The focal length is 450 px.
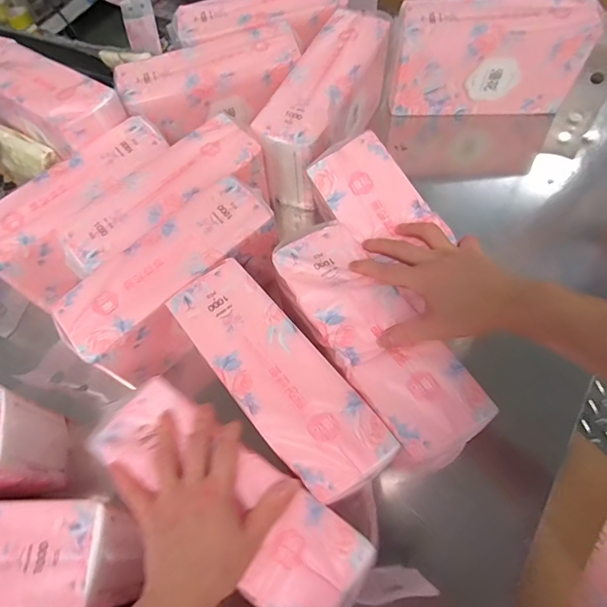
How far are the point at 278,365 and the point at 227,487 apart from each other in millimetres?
119

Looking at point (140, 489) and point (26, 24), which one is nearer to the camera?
point (140, 489)

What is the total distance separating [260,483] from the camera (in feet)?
1.24

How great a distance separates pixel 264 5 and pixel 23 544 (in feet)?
2.42

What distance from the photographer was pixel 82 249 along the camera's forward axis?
19.45 inches

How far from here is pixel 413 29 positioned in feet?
2.03

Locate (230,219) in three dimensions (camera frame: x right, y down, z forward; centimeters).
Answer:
(-8.2, -9.4, 50.3)

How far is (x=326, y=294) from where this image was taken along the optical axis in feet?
1.46

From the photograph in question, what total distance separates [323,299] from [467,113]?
0.46 m

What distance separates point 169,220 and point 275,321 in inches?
6.91

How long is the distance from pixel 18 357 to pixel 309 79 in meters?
0.53

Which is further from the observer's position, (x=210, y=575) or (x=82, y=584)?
(x=82, y=584)

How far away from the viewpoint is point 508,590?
0.56m

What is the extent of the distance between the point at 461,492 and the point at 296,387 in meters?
0.34

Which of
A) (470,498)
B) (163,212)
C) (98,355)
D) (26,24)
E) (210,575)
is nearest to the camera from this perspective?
(210,575)

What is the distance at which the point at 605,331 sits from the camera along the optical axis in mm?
336

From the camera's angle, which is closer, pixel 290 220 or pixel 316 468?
pixel 316 468

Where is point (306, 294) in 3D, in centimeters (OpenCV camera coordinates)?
(0.3, -0.9, 45.3)

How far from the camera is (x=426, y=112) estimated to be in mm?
724

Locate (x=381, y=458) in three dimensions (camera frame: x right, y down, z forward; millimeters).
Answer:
(65, 130, 384)

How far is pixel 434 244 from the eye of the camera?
0.44 m

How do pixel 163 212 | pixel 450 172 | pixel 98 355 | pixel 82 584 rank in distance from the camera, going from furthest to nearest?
1. pixel 450 172
2. pixel 163 212
3. pixel 98 355
4. pixel 82 584

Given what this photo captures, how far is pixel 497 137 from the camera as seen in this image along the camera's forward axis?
72.8 cm
